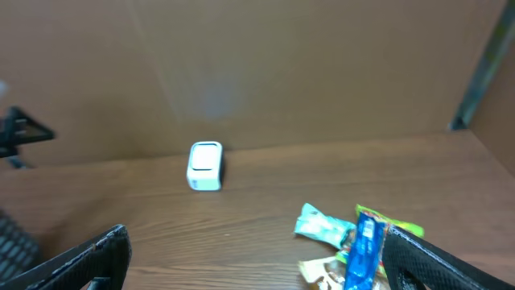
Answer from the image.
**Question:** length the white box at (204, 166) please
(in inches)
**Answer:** I'd say 5.6 in.

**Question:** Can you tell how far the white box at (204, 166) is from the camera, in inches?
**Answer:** I'd estimate 28.7 in.

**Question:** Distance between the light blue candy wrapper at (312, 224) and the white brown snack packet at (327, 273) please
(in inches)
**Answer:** 4.2 in or so.

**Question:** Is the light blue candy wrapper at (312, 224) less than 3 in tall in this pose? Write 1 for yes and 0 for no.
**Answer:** 1

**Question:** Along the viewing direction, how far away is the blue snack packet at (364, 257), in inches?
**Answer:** Roughly 18.9 in from the viewpoint.

